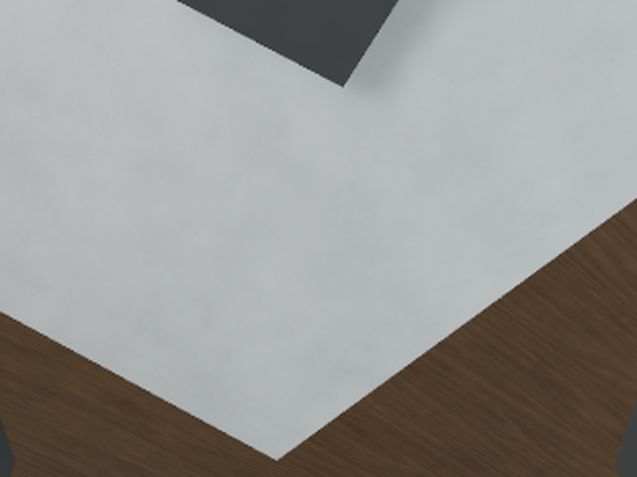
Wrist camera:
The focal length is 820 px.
The camera sees the point at (529,17) at a depth of 43.4 centimetres.
distance from the point at (140,3) to the point at (529,17) is roughly 20.2 centimetres
The z-distance from the camera to the point at (140,3) is 43.2 centimetres.
The image puts the point at (566,398) at a depth of 162.5 centimetres.
The point at (386,295) has a depth from the camera of 55.1 centimetres.
The depth of the point at (308,179) is 49.6 centimetres.
The range from the camera to the point at (56,256) is 53.5 centimetres.
